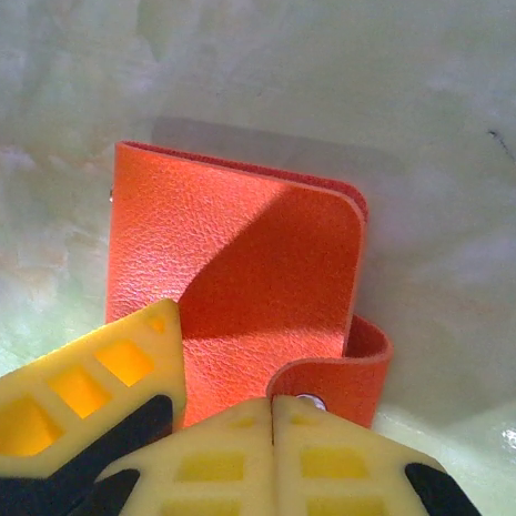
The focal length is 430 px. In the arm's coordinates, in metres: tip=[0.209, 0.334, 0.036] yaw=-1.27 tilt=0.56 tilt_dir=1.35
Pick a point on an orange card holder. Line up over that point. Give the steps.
Orange card holder: pixel (254, 246)
Where the gripper would land: (314, 374)
Gap right in the image ≈ -0.008 m
Gap up in the image ≈ 0.036 m
Image right, in the arm's axes = (cos(yaw), sin(yaw)) = (cos(-1.27), sin(-1.27)) = (0.296, -0.955)
Image up, in the arm's axes = (-sin(yaw), cos(yaw)) = (0.955, 0.296)
Move = gap right * image right + gap up * image up = -0.008 * (0.296, -0.955) + 0.036 * (0.955, 0.296) = (0.032, 0.018) m
Target = tip + move = (0.209, 0.334) + (0.032, 0.018) = (0.241, 0.352) m
Length of the move = sqrt(0.032^2 + 0.018^2) = 0.037 m
Lined up before the move (within 0.02 m)? 0.037 >= 0.02, so no
